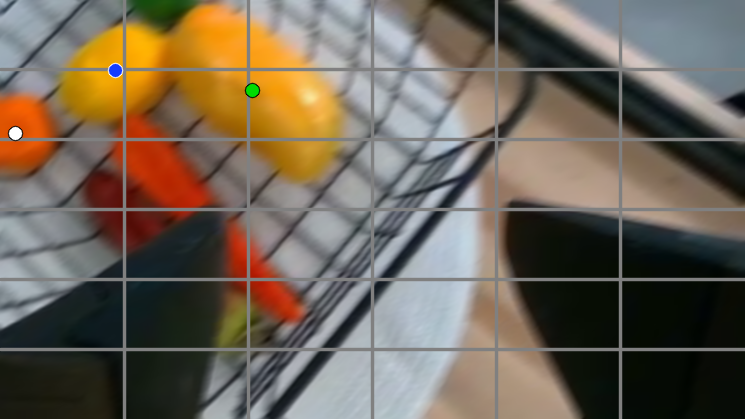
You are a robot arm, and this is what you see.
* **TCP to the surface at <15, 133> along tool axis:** 21.5cm
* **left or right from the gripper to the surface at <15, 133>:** Left
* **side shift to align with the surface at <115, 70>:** 11.9cm to the left
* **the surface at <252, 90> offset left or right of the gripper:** 4.1cm to the left
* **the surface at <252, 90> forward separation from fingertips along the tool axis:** 19.6cm
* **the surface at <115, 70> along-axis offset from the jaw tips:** 21.9cm
